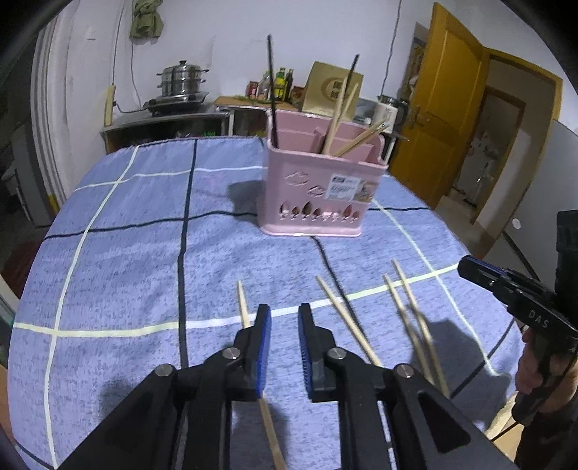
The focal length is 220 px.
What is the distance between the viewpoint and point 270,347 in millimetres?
176

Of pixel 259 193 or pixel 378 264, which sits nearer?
pixel 378 264

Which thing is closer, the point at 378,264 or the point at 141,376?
the point at 141,376

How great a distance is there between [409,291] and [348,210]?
0.130 metres

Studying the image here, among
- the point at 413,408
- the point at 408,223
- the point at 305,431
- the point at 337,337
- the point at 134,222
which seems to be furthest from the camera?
the point at 408,223

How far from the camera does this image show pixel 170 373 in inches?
2.51

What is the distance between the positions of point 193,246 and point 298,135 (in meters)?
0.179

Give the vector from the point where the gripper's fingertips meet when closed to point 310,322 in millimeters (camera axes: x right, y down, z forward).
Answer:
(11, -2, -29)

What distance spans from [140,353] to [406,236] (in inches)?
15.22

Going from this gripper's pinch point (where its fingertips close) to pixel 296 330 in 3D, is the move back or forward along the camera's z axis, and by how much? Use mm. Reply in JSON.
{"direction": "forward", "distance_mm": 62}

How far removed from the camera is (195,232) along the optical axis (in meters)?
0.255

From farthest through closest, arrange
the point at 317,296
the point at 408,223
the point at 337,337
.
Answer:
1. the point at 408,223
2. the point at 317,296
3. the point at 337,337

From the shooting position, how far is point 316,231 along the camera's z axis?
0.954 feet

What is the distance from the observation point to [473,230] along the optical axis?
2.143m

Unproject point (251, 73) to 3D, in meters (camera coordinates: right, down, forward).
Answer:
(-0.234, -1.200, 1.117)

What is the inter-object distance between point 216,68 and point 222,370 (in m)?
1.650

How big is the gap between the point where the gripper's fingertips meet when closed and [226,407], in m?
0.080

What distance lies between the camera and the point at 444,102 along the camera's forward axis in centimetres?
103.5

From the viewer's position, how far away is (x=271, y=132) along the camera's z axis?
0.226 m

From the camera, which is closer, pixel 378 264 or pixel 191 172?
pixel 378 264

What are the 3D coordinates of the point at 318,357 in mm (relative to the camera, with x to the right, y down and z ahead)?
(12, 40, 77)

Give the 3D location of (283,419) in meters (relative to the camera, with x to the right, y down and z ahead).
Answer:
(-0.003, 0.125, 0.133)

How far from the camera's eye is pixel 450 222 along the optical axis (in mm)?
2097

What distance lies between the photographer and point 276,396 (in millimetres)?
147

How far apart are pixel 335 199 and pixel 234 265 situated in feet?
0.467

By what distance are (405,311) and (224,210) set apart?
266 mm

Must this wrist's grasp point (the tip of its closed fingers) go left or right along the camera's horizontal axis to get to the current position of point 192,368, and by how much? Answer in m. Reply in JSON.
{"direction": "left", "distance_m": 0.036}
